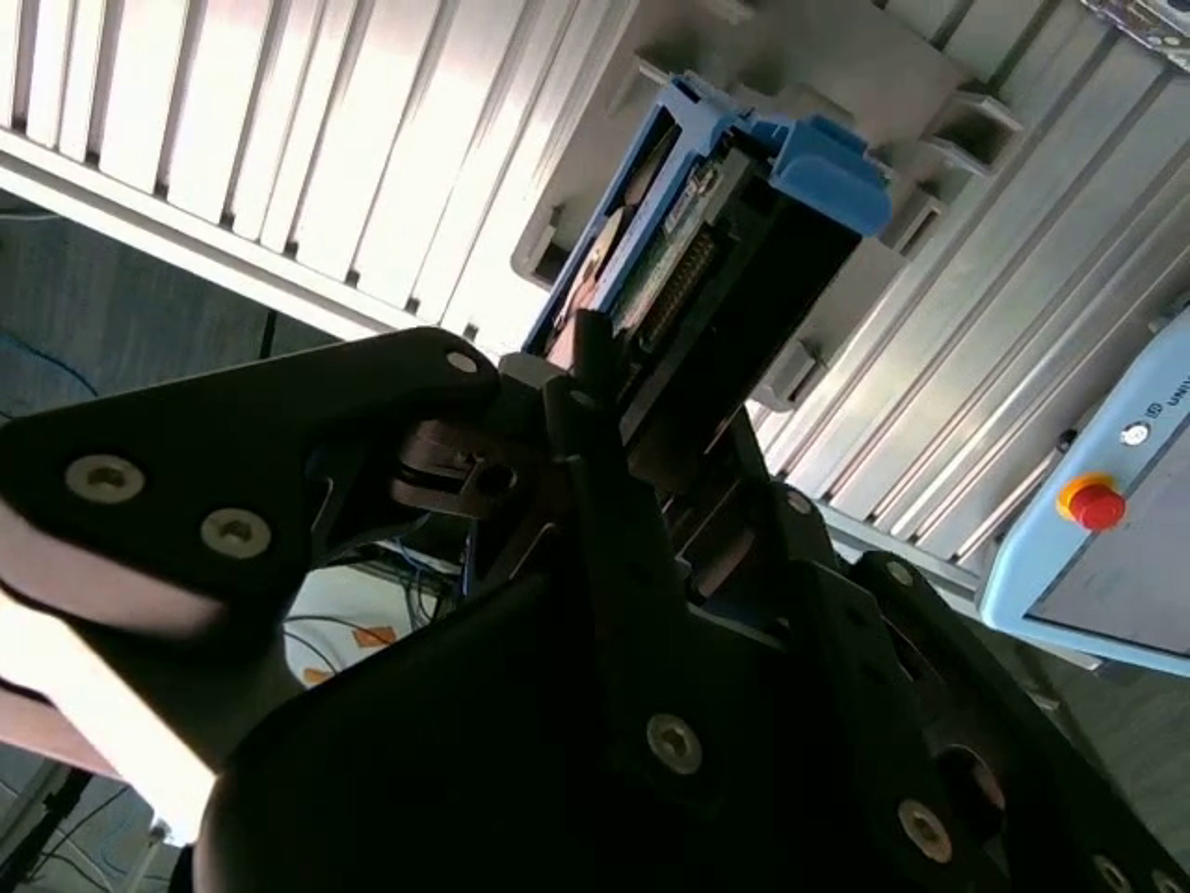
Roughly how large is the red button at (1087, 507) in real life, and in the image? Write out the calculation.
Actual size ~ 3.5 cm
Edges: (1073, 522), (1113, 482)
Apparent size = sqrt((1113 - 1073)**2 + (522 - 482)**2) = 57 px
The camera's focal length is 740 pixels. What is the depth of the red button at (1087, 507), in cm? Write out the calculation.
Distance from the camera = focal length * actual size / apparent size = 740 * 3.5 / 57 = 45.4 cm
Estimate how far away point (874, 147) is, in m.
0.40
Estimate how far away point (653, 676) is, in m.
0.07
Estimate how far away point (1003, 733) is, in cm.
9.7
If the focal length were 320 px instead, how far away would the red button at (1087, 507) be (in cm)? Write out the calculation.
Distance from the camera = focal length * actual size / apparent size = 320 * 3.5 / 57 = 19.6 cm
